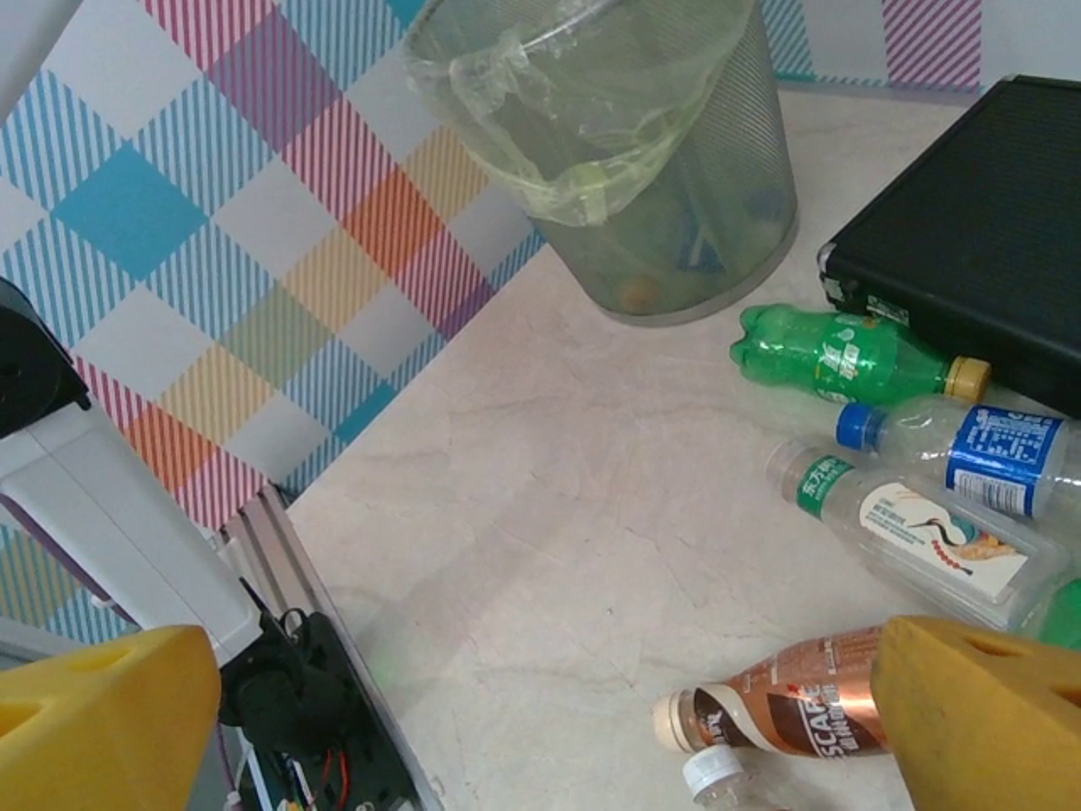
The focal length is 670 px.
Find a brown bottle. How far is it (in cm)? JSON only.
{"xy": [804, 702], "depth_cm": 33.2}
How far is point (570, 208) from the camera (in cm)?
47.9
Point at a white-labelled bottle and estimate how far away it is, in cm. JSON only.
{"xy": [988, 570], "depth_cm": 31.9}
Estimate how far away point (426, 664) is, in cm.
52.2
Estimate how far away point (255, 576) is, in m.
0.68
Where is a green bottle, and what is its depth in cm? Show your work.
Position in the image: (850, 359)
Opposite edges: (854, 401), (866, 316)
Size in pixels = sqrt((866 - 854)**2 + (401 - 316)**2) = 86 px
Actual size ~ 5.7 cm
Depth = focal length * actual size / size in pixels = 670 * 5.7 / 86 = 44.4 cm
